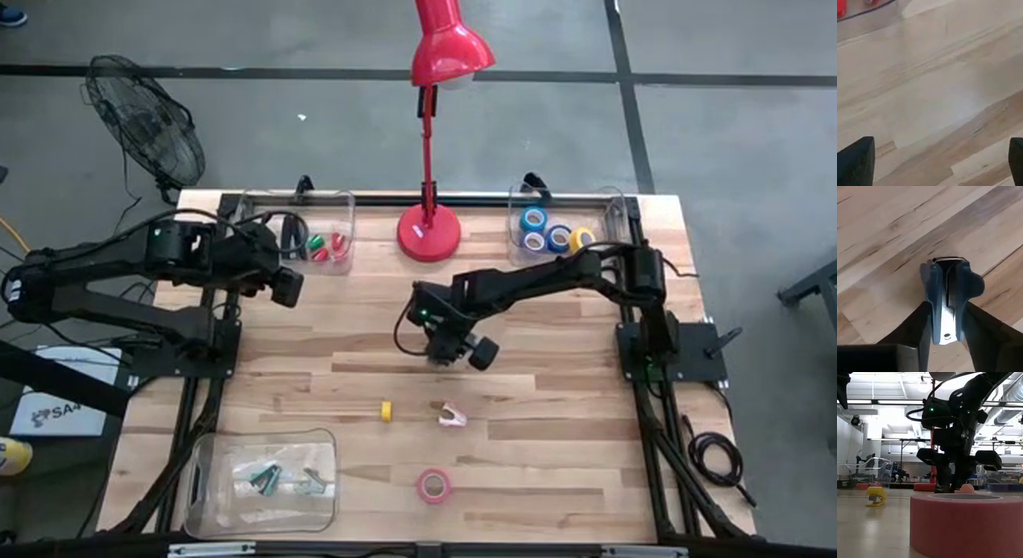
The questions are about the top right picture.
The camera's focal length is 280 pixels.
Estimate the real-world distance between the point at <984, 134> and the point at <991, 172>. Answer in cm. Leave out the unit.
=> 4.7
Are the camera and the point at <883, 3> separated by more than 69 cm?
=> No
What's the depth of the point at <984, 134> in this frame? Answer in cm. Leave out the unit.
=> 34.4
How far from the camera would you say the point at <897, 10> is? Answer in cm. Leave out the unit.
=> 33.4
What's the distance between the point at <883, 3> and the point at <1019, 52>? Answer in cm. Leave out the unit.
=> 18.1
